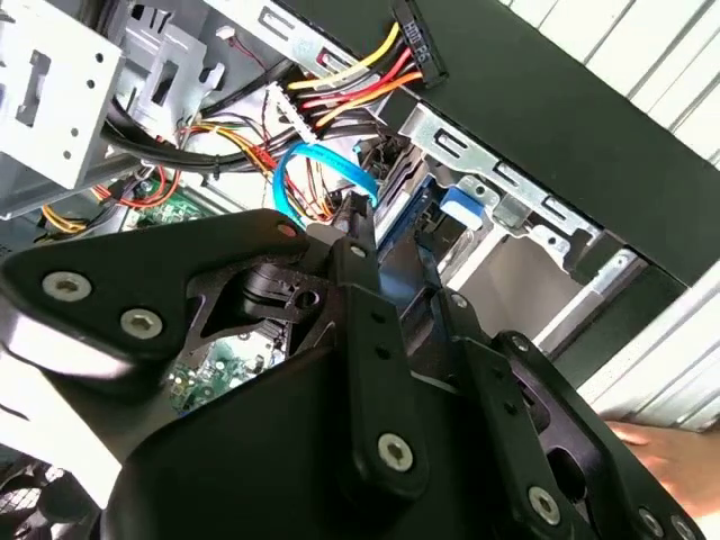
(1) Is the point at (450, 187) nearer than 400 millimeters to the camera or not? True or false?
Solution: True
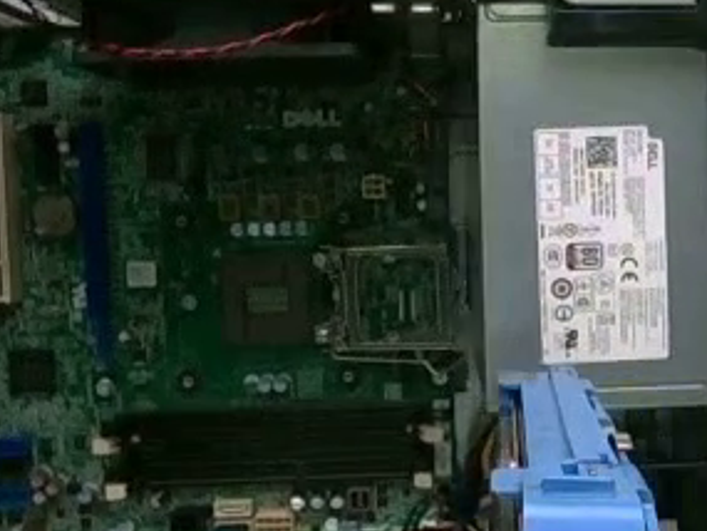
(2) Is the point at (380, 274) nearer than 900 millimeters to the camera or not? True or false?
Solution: True
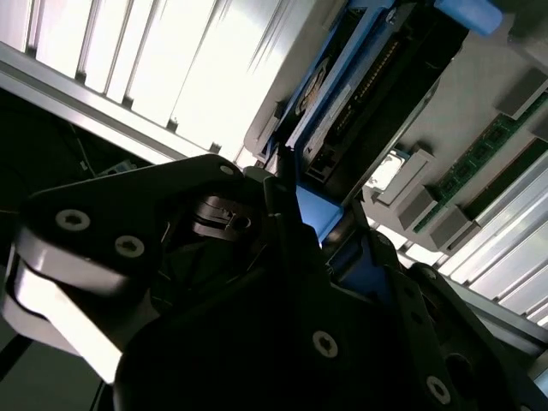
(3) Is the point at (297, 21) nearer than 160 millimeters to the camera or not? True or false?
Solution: False
